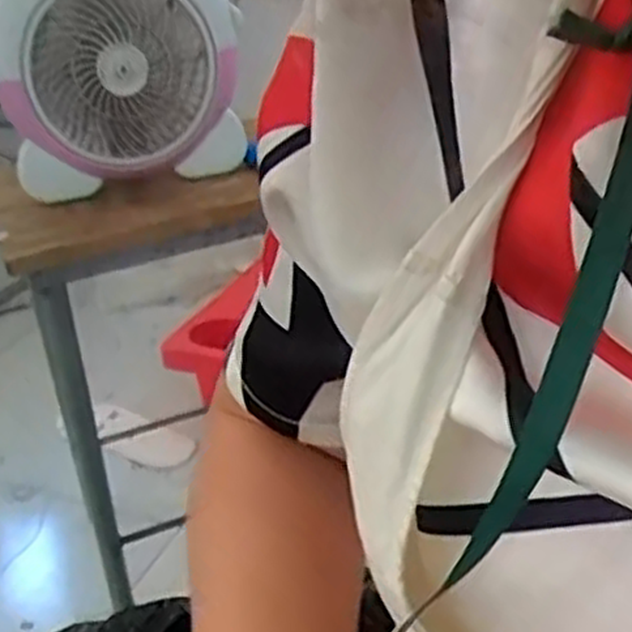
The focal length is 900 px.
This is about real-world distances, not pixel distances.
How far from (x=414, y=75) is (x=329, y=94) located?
2.4cm

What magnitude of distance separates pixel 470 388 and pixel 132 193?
2.408 feet

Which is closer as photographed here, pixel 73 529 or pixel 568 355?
pixel 568 355

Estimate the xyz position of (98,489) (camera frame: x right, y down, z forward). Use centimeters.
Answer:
(-22.6, 18.0, 93.4)

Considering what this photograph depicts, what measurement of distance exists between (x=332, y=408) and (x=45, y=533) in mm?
985

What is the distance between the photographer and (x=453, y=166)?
24.9cm

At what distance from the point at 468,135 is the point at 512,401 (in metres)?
0.07

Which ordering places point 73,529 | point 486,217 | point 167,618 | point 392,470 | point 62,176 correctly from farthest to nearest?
point 73,529 → point 62,176 → point 167,618 → point 392,470 → point 486,217

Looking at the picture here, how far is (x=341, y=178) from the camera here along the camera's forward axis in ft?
0.83

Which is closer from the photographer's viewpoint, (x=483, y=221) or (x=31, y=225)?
(x=483, y=221)

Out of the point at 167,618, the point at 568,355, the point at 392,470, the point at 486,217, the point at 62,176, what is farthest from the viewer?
the point at 62,176

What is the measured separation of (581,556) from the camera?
22.7 centimetres

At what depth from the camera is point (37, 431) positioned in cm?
142.3

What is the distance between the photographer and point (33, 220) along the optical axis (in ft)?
2.84

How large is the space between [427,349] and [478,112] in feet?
0.20

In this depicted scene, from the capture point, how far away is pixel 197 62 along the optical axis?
3.134 ft

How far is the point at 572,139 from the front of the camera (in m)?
0.21

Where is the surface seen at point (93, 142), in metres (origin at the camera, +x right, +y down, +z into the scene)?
(-0.221, -0.172, 0.890)

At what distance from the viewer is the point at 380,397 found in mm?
259

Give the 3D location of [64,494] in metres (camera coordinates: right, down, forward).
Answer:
(-0.361, 0.256, 1.285)

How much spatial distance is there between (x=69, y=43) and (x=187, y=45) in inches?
4.88

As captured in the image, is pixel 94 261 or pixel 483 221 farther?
pixel 94 261

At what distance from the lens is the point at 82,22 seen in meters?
0.88
